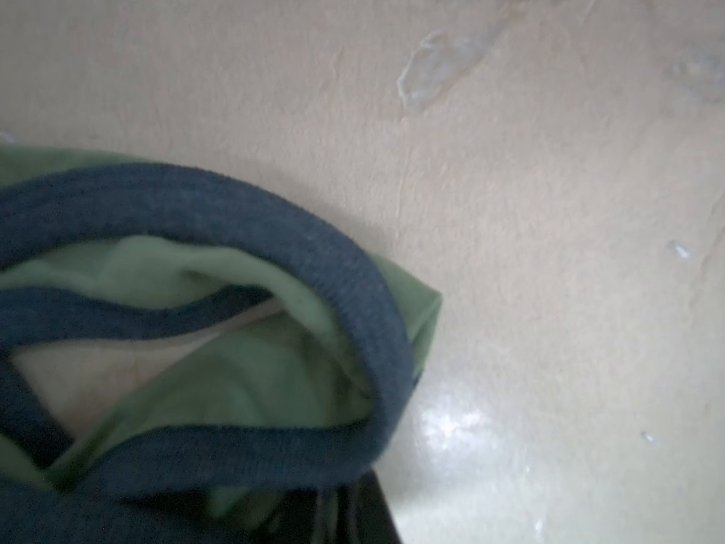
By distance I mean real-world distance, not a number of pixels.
The segment joining the spot at pixel column 560, row 522 and the spot at pixel column 55, row 53 has a length of 19.3 cm.
From where the picture was taken, the spot at pixel column 180, row 104 is about 8.7 cm away.
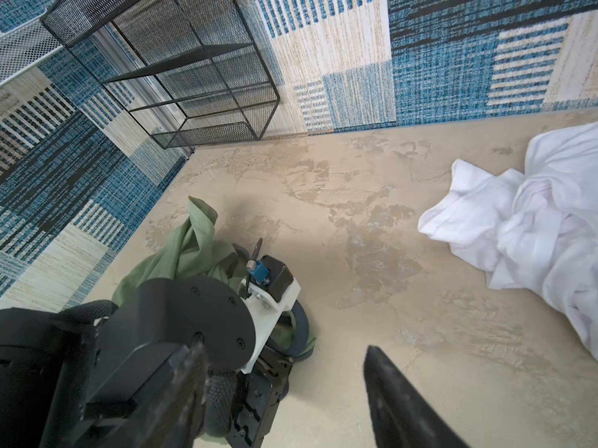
The segment joining the spot at pixel column 534, row 307 and the spot at pixel column 403, row 212 has a length of 16.9 cm.
From where the picture was taken, the spot at pixel column 534, row 307 is about 26.7 cm away.
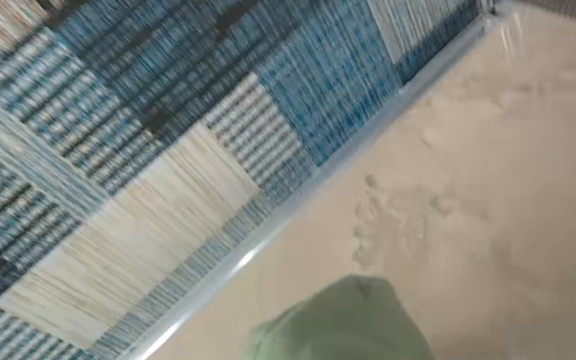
The segment joining the spot at pixel column 266, row 181 and the spot at pixel column 5, row 70 has a length of 25.9 cm.
From where the picture was taken, the spot at pixel column 266, row 181 is about 55.8 cm away.
